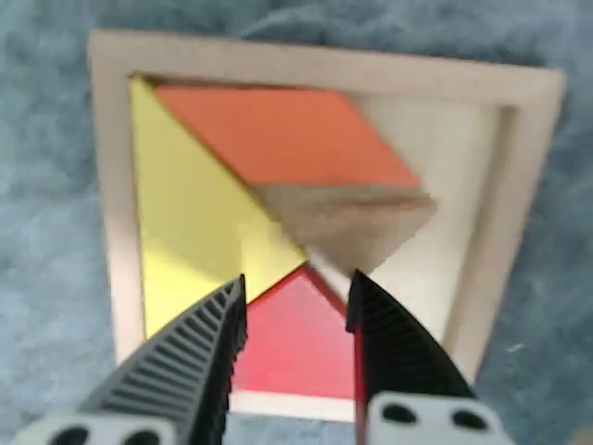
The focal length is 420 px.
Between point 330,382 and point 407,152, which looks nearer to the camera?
point 407,152

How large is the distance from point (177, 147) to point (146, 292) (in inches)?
1.92

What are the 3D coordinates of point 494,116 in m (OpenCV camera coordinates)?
(0.056, -0.030, 0.118)

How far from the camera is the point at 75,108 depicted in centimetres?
12.2

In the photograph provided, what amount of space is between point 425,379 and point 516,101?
0.078 metres

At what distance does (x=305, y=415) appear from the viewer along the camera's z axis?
0.151m

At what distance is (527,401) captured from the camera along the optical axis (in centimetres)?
15.5

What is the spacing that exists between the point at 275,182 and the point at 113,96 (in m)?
0.049

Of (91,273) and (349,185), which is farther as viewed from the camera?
(91,273)

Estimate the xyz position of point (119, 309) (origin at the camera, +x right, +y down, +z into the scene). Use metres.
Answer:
(-0.058, 0.027, 0.137)

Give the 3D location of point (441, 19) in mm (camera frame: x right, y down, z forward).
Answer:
(38, -54, 110)

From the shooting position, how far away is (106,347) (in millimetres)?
154

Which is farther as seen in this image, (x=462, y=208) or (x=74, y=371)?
(x=74, y=371)

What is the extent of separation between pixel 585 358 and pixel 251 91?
0.145 meters

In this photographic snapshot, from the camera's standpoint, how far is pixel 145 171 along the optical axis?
0.119 m

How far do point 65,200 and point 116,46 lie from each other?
0.053m

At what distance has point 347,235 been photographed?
0.415ft

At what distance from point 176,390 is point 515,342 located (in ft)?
0.392

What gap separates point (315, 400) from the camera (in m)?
0.148

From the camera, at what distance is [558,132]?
12.0 cm

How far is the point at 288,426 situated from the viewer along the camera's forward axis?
16.4 centimetres
